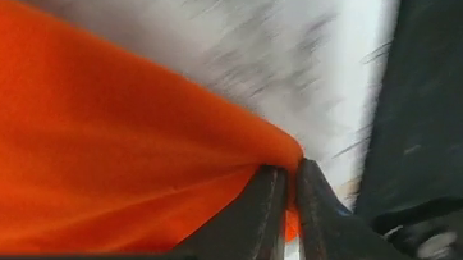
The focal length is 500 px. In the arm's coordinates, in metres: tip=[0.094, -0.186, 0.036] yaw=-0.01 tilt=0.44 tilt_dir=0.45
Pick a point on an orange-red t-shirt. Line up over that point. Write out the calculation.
Orange-red t-shirt: pixel (49, 142)
Where the gripper would land: (291, 169)
Gap right in the image: about -0.061 m
Gap up in the image: about 0.019 m
Image right, in the arm's axes = (cos(yaw), sin(yaw)) = (cos(-0.01), sin(-0.01)) = (1.000, -0.010)
Image up, in the arm's axes = (-sin(yaw), cos(yaw)) = (0.010, 1.000)
Move = gap right * image right + gap up * image up = -0.061 * (1.000, -0.010) + 0.019 * (0.010, 1.000) = (-0.061, 0.020) m
New position = tip + move = (0.094, -0.186) + (-0.061, 0.020) = (0.033, -0.166) m
Distance to move = sqrt((-0.061)^2 + 0.020^2) = 0.064 m
Lined up before the move (within 0.02 m)? 0.064 >= 0.02, so no
